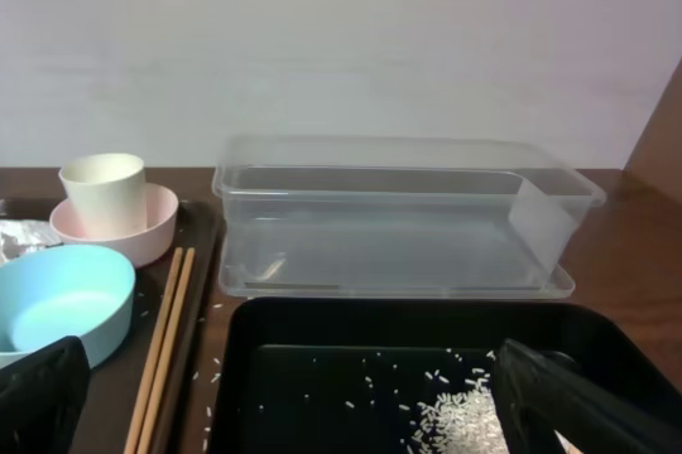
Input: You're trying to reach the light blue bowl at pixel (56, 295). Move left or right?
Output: Left
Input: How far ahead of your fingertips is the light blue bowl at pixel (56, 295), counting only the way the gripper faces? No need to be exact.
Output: Roughly 21 cm
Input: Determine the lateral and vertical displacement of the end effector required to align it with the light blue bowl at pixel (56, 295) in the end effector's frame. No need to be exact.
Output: Left: 19 cm and down: 13 cm
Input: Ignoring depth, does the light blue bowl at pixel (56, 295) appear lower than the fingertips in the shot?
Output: No
